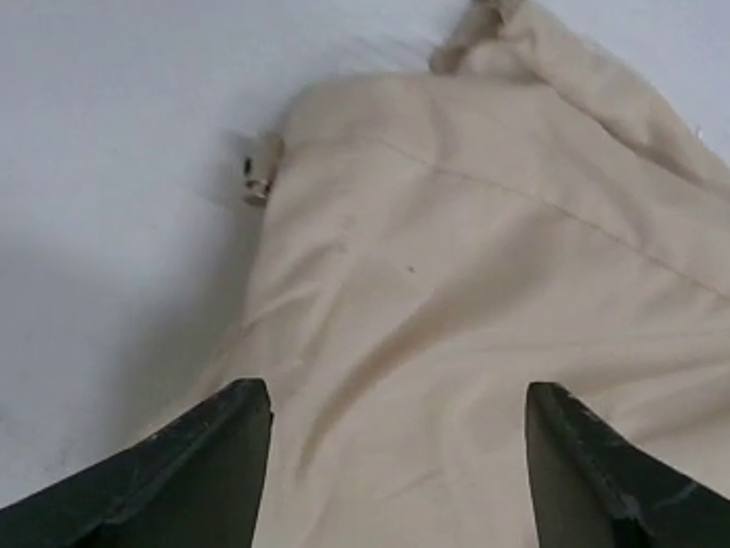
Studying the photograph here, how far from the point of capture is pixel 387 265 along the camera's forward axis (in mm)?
294

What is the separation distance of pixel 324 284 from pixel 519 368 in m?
0.08

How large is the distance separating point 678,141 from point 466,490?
15.7cm

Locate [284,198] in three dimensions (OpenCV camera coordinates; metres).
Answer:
(-0.026, -0.025, 0.279)

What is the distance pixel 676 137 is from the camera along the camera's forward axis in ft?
1.00

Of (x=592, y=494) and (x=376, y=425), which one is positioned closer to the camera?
(x=592, y=494)

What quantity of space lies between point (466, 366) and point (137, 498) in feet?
0.73

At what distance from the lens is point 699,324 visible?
301mm

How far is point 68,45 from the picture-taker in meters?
0.27

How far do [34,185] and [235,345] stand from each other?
8.2cm

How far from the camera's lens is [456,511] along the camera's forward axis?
316 millimetres

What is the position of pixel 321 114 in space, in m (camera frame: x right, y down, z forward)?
(-0.014, -0.054, 0.286)

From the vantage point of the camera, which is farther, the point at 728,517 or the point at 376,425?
the point at 376,425

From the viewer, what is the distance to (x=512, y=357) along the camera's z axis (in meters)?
0.30

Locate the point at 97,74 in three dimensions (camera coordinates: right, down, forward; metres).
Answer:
(-0.085, -0.064, 0.274)

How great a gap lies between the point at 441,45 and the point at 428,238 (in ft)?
0.22

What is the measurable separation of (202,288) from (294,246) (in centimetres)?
3.6

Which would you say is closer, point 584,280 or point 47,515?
point 47,515

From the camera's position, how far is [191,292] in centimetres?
28.9

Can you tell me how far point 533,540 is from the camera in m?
0.32

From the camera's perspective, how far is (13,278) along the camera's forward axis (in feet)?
0.91
